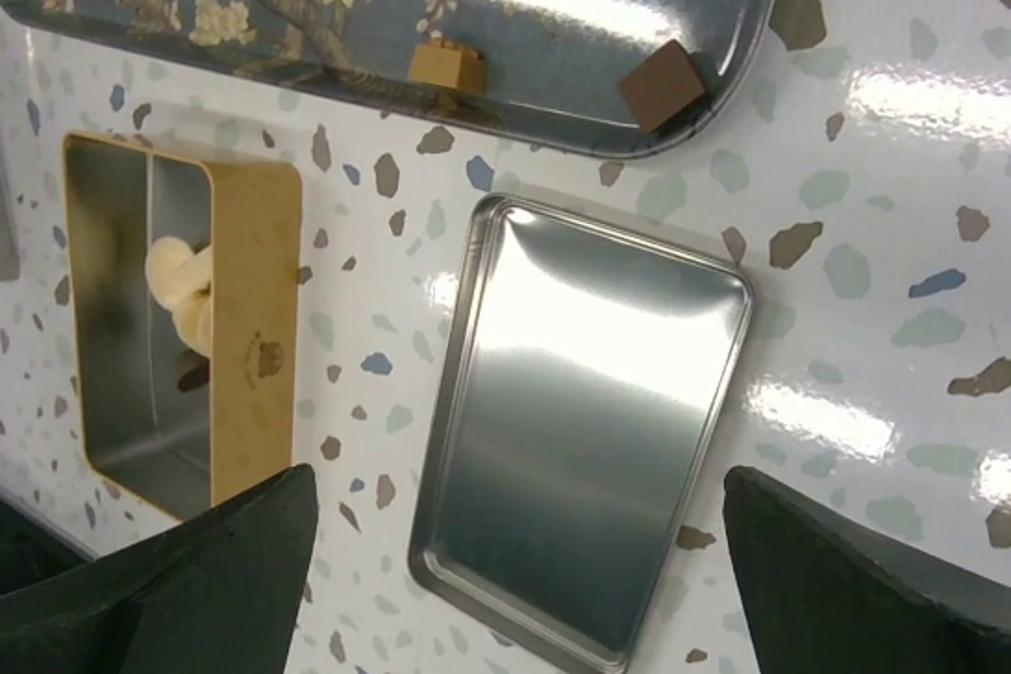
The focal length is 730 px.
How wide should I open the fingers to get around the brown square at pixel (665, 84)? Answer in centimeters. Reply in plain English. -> The width across the brown square at pixel (665, 84) works out to 2.4 cm.
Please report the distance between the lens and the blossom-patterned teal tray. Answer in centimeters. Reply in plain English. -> In camera coordinates, the blossom-patterned teal tray has a depth of 31.7 cm.
